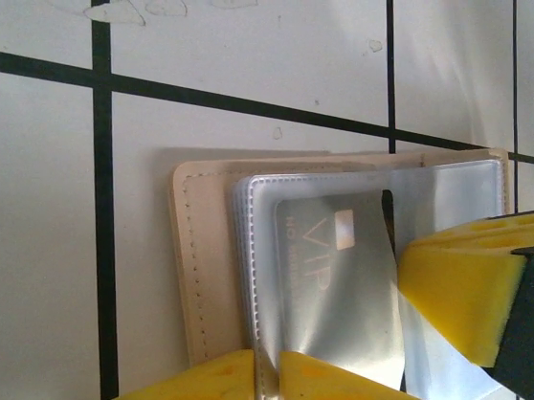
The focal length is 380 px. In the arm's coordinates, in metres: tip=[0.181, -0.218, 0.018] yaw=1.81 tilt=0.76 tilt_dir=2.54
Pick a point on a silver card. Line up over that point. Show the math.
Silver card: pixel (333, 287)
Where the gripper would land: (261, 368)
Offset right in the image ≈ 0.024 m
Offset up in the image ≈ 0.019 m
Image right, in the arm's axes = (cos(yaw), sin(yaw)) = (cos(1.81), sin(1.81)) = (-0.237, 0.972)
Image up, in the arm's axes = (-sin(yaw), cos(yaw)) = (-0.972, -0.237)
Move = offset right × image right + offset up × image up = 0.024 × (-0.237, 0.972) + 0.019 × (-0.972, -0.237) = (-0.024, 0.019) m
New position = tip + move = (0.181, -0.218) + (-0.024, 0.019) = (0.157, -0.199) m
Distance to move = √((-0.024)² + 0.019²) = 0.031 m
Already lined up (within 0.02 m)? 0.031 ≥ 0.02, so no
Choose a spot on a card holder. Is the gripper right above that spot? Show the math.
Card holder: pixel (206, 268)
Where the gripper would land: (261, 368)
Offset right in the image ≈ -0.012 m
Offset up in the image ≈ 0.026 m
Image right, in the arm's axes = (cos(yaw), sin(yaw)) = (cos(1.81), sin(1.81)) = (-0.237, 0.972)
Image up, in the arm's axes = (-sin(yaw), cos(yaw)) = (-0.972, -0.237)
Move = offset right × image right + offset up × image up = -0.012 × (-0.237, 0.972) + 0.026 × (-0.972, -0.237) = (-0.022, -0.018) m
New position = tip + move = (0.181, -0.218) + (-0.022, -0.018) = (0.159, -0.236) m
Distance to move = √((-0.022)² + (-0.018)²) = 0.028 m
Lined up (within 0.02 m)? 0.028 ≥ 0.02, so no
